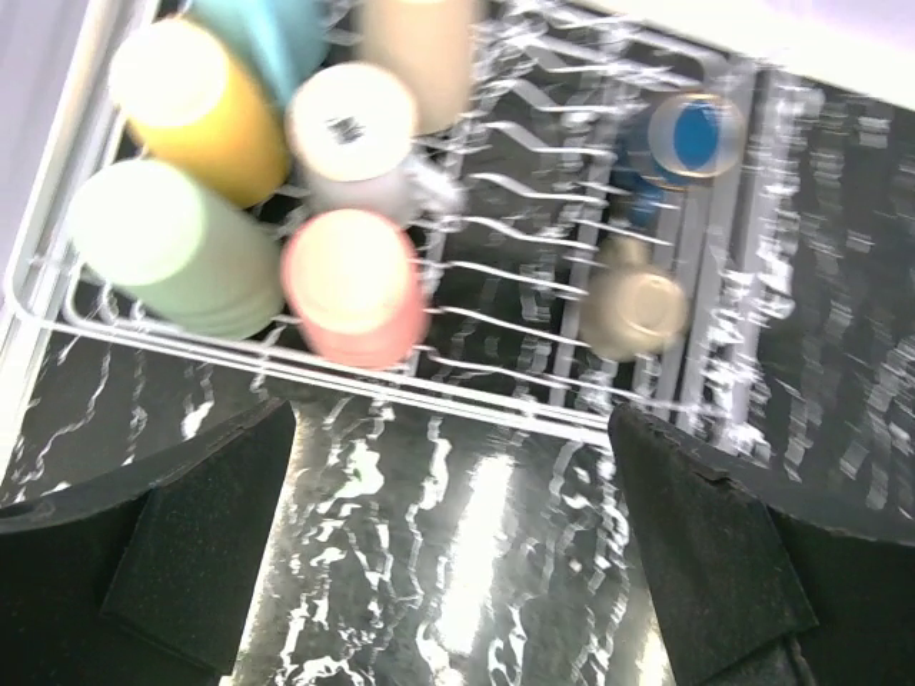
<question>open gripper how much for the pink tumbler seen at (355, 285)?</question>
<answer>0.062 metres</answer>
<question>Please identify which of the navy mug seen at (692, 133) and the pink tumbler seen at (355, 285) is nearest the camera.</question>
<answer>the pink tumbler</answer>
